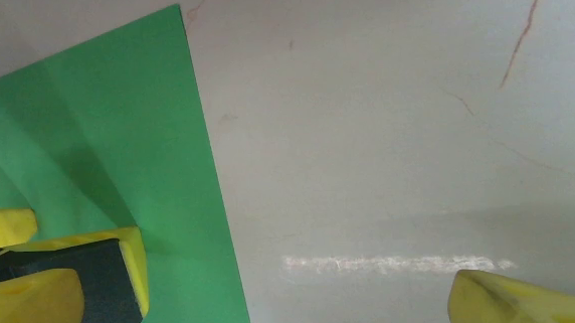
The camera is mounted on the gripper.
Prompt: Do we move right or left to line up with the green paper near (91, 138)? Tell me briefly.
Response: Left, judging by the image.

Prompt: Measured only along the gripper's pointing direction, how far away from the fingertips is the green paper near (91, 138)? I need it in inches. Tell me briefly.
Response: 4.1 inches more.

